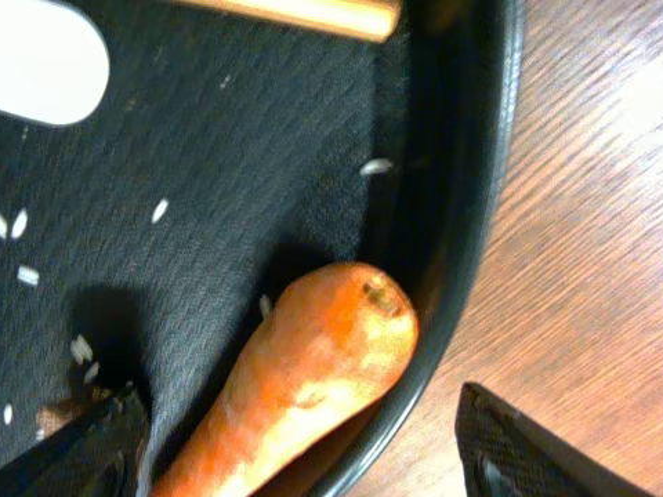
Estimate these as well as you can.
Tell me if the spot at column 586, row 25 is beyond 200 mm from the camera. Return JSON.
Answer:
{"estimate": false}
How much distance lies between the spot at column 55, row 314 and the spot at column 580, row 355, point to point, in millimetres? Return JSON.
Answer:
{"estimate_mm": 153}
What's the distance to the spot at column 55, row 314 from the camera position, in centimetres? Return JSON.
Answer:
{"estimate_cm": 12.2}
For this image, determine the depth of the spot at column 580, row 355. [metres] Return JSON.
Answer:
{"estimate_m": 0.136}
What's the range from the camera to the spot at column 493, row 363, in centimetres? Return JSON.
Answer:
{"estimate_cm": 13.7}
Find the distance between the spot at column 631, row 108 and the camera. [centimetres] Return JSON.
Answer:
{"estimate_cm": 10.7}
